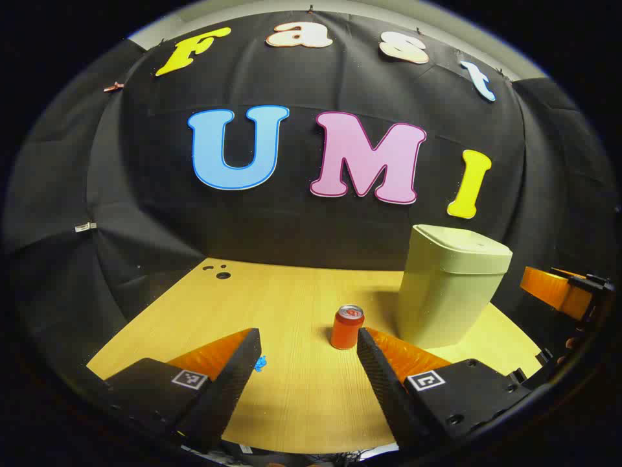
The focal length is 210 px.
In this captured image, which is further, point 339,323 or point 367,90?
point 367,90

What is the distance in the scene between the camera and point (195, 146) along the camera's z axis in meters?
0.43

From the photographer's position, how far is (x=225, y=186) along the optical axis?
0.48m

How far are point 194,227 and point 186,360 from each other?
0.54m

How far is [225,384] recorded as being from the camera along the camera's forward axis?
0.06 m

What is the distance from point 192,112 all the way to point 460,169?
79.8cm

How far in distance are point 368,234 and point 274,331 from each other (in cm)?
38.2

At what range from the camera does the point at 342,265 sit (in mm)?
608

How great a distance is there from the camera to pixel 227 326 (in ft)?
1.08

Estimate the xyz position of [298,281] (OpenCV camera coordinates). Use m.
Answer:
(-0.033, 0.143, 0.527)

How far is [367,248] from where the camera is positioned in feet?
1.92

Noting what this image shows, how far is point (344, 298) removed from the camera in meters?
0.46

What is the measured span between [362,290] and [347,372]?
0.902ft

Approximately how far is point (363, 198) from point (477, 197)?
15.61 inches

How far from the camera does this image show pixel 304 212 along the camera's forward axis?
1.768 ft

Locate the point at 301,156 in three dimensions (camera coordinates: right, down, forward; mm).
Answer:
(-22, -216, 483)

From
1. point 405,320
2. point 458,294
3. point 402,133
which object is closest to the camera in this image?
point 458,294

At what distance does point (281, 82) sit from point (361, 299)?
2.144 ft

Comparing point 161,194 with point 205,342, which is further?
point 161,194

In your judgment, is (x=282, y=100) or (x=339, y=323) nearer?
(x=339, y=323)

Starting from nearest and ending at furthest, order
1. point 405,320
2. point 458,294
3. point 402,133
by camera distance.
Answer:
point 458,294, point 405,320, point 402,133

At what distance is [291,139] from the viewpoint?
0.46m

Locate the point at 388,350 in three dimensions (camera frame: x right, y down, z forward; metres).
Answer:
(0.049, 0.083, 0.105)
